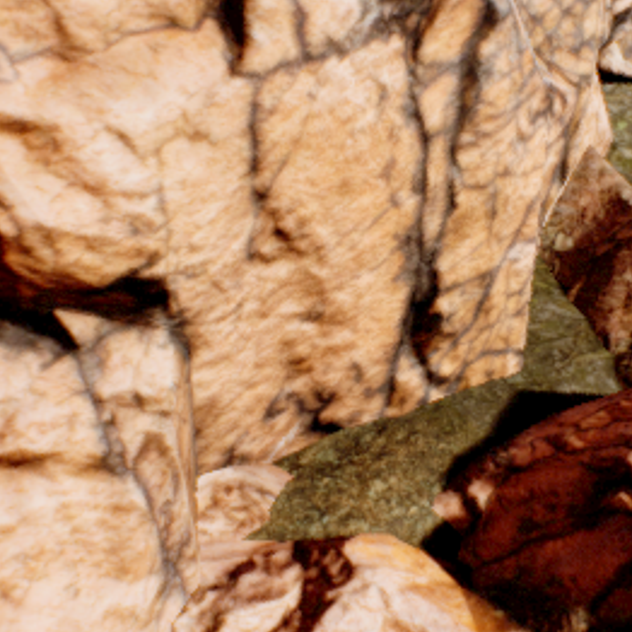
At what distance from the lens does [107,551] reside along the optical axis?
13880 mm

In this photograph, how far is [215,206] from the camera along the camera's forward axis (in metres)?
13.3

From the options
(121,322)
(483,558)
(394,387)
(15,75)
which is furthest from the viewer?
(394,387)

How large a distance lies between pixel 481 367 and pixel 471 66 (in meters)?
9.51

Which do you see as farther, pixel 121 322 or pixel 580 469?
pixel 580 469

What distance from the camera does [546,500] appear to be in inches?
682

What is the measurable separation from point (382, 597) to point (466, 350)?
7638 mm

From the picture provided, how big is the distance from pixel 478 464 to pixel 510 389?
150 inches

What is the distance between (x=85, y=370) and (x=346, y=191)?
5.57 meters

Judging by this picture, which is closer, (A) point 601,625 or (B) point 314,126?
(B) point 314,126

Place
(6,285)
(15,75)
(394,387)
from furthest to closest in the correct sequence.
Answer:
(394,387)
(6,285)
(15,75)

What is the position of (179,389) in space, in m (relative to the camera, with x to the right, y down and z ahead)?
(-2.30, 1.29, 14.48)

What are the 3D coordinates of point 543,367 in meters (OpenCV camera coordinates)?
(7.01, 1.57, 22.71)

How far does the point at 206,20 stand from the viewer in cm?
1244

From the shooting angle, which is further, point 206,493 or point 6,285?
point 206,493

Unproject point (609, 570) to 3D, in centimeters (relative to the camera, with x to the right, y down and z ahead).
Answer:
(602, 519, 1513)

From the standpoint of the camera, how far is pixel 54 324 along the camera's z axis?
45.1 ft

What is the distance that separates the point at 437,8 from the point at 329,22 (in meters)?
2.26

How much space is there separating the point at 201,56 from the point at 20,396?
6.21m

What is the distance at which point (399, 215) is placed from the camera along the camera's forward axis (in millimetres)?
16034

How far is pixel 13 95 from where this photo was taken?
11572 mm

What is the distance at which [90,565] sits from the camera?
544 inches

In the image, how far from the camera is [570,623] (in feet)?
48.0
